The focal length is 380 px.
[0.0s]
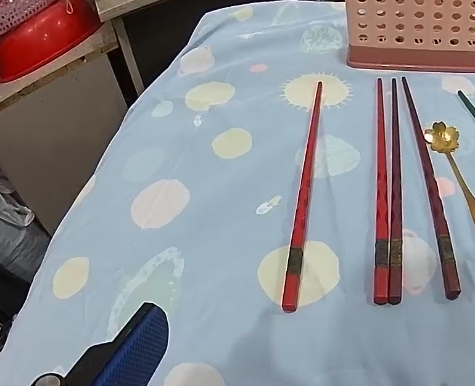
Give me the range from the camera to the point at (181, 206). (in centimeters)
Approximately 27.0 cm.

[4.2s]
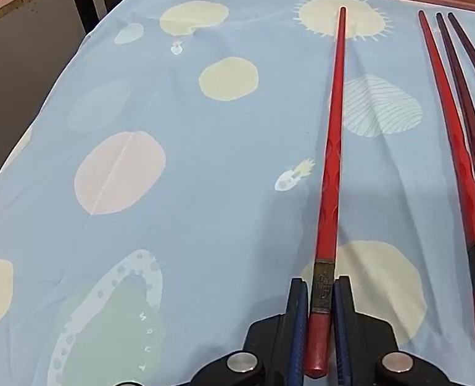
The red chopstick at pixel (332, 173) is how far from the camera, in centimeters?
Roughly 15.4 cm.

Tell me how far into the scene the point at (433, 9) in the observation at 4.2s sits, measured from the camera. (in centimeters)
The point at (433, 9) in the observation at 4.2s sits about 24.1 cm away.

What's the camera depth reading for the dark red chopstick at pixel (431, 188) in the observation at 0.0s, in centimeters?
Depth: 22.8 cm.

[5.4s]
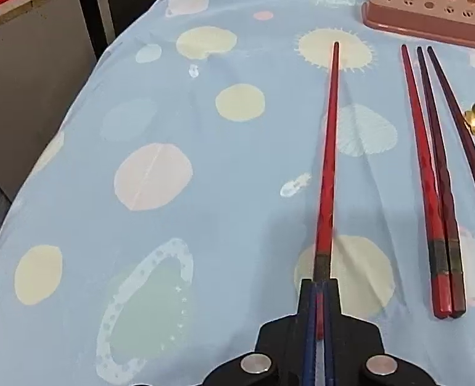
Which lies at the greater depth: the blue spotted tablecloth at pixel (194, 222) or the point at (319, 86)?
The point at (319, 86) is the more distant one.

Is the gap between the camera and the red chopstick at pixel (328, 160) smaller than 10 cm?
No

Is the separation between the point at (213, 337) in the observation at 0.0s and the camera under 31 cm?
Yes

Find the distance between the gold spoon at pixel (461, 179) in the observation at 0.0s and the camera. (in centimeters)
Its depth is about 23.0 cm.

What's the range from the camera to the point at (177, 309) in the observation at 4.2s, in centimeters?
About 12.7 cm.

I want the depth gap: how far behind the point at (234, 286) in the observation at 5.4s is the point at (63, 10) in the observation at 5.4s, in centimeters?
Estimated 39.7 cm.

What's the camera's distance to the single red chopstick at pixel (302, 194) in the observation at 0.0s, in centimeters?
It's 25.2 cm away.

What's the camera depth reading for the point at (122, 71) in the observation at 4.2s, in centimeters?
Maybe 22.7 cm.

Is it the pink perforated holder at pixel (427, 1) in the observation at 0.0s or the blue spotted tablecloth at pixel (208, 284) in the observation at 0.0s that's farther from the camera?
The pink perforated holder, it's more distant.

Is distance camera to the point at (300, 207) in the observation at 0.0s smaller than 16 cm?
No

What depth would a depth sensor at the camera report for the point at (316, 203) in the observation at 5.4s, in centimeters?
Estimated at 19.5 cm.

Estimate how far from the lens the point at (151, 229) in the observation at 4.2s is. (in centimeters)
14.9 cm.

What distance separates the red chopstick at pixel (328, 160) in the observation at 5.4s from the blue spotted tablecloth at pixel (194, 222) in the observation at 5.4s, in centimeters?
Just about 8.4 cm.

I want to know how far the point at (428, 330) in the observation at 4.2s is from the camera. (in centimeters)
It's roughly 10.8 cm from the lens.

